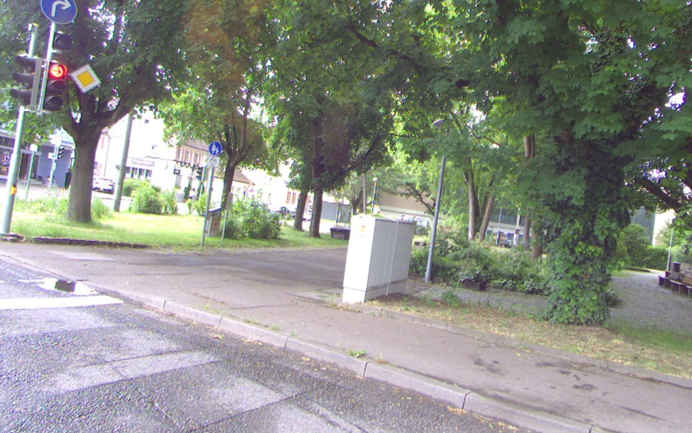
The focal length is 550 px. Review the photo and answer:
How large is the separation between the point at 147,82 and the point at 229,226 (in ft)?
20.0

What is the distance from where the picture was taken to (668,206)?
1134 inches

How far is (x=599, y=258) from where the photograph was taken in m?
8.10

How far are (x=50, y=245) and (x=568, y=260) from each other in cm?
1001

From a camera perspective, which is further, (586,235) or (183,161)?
(183,161)

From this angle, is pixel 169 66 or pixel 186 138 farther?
pixel 186 138

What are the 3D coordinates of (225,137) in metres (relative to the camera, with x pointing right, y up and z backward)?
(-6.67, 4.27, -31.49)

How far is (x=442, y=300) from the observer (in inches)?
413

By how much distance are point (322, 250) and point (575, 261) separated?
13.9 meters

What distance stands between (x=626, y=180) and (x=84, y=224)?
46.8ft

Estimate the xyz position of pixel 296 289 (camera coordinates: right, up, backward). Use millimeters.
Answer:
(-848, -1255, -9894)

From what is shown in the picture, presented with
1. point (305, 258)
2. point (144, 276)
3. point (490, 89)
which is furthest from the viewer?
point (305, 258)

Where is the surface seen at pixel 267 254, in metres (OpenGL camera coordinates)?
(-2.31, -1.09, -16.69)

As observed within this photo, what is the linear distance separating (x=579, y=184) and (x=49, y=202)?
1927 centimetres

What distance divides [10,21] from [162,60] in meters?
4.98

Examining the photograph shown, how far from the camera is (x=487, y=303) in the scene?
10641mm

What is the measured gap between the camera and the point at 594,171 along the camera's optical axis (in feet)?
26.3

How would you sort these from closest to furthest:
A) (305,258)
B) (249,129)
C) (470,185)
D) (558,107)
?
(558,107) < (305,258) < (249,129) < (470,185)

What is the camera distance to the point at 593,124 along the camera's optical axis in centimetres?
613

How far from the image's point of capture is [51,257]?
394 inches

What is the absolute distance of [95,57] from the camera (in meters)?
15.3

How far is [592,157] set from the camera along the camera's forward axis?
7.91 meters

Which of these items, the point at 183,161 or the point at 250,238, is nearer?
the point at 250,238
